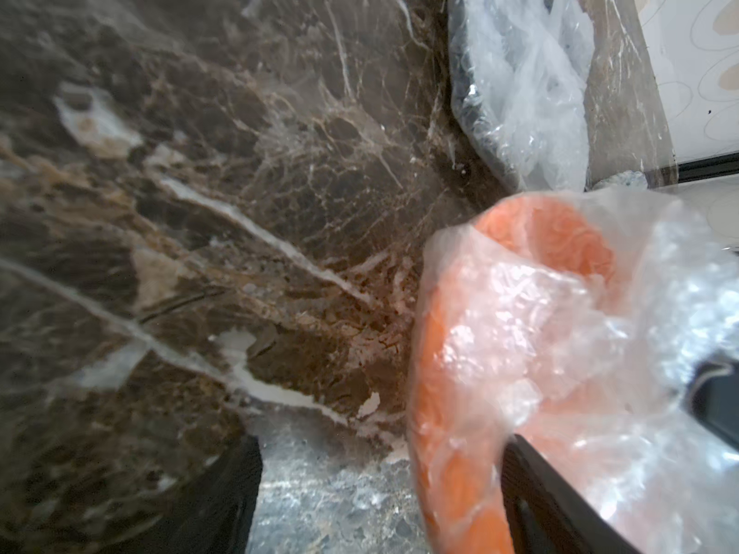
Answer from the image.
Query: Of point (238, 94) and point (604, 160), which sits deeper in the scene?
Result: Point (604, 160) is more distant.
Query: In terms of depth, which comes first from the camera: point (190, 71) or point (677, 99)?
Result: Should be point (190, 71).
Query: How far back from the lens is point (53, 54) (cm)?
Result: Somewhere near 7.2 centimetres.
Query: What's the depth to point (141, 382) (cm)?
Result: Depth: 8.2 centimetres.
Query: How far off is point (613, 112) from whoever took this picture (cm)?
Result: About 34.7 centimetres.
